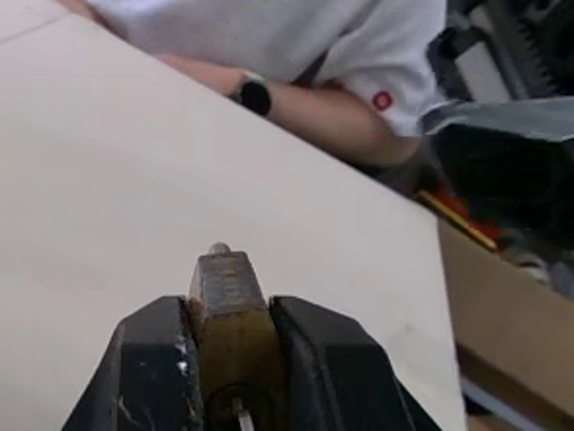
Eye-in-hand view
<question>The brass padlock at pixel (231, 353) and pixel (28, 32): distance?
[A] 27.6 centimeters
[B] 54.6 centimeters</question>
<answer>[B] 54.6 centimeters</answer>
<question>Distance of pixel (364, 385) relative to pixel (246, 6)?
[A] 47.9 centimeters
[B] 74.2 centimeters</question>
<answer>[B] 74.2 centimeters</answer>
<question>The brass padlock at pixel (231, 353) or pixel (28, 32): which one is nearer the camera?
[A] the brass padlock at pixel (231, 353)
[B] pixel (28, 32)</question>
<answer>[A] the brass padlock at pixel (231, 353)</answer>
<question>the camera and pixel (284, 301) less than 20 centimeters apart?
[A] Yes
[B] No</question>
<answer>[A] Yes</answer>
<question>Pixel (246, 6) — depth?
[A] 78.1 centimeters
[B] 38.0 centimeters</question>
<answer>[A] 78.1 centimeters</answer>
<question>I'm wondering how far pixel (502, 16) is from pixel (282, 422).
[A] 6.7 centimeters
[B] 13.2 centimeters</question>
<answer>[B] 13.2 centimeters</answer>
<question>Is pixel (364, 385) nearer the camera than pixel (502, 16), or is it the reverse?
[A] pixel (502, 16)
[B] pixel (364, 385)</question>
<answer>[B] pixel (364, 385)</answer>
